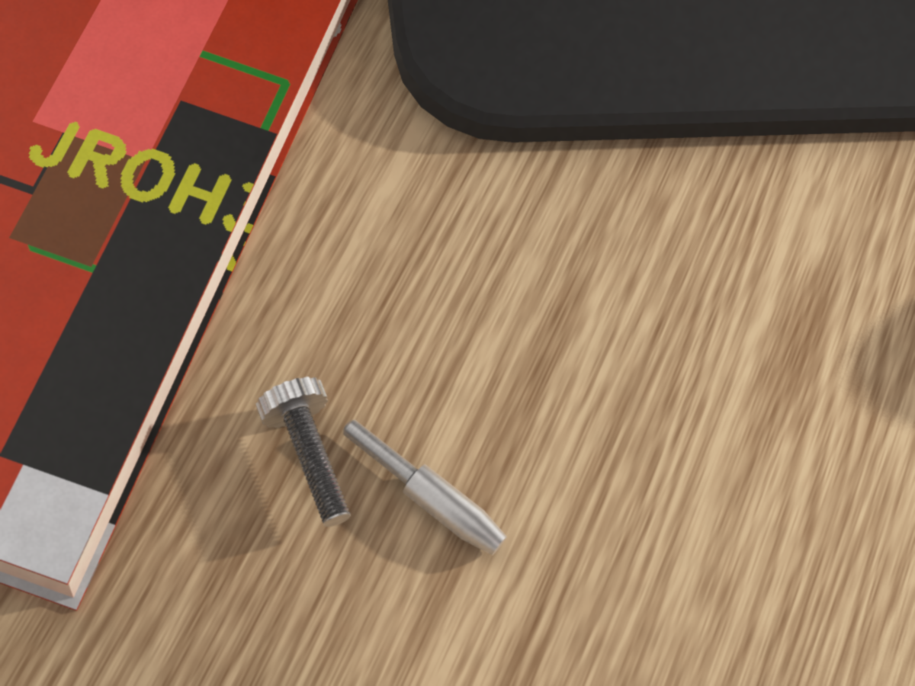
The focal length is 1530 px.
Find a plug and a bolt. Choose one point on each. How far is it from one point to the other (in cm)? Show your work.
Plug: pixel (431, 492), depth ≈ 31.1 cm
Bolt: pixel (309, 450), depth ≈ 30.9 cm
Difference in the image plane ≈ 2.6 cm
Depth difference = 31.1 − 30.9 = 0.2 cm
Distance = √(difference in the image plane² + depth difference²) = √(2.6² + 0.2²) = 2.6 cm
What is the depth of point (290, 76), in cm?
33.8
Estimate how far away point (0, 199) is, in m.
0.315
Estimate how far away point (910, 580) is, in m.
0.323
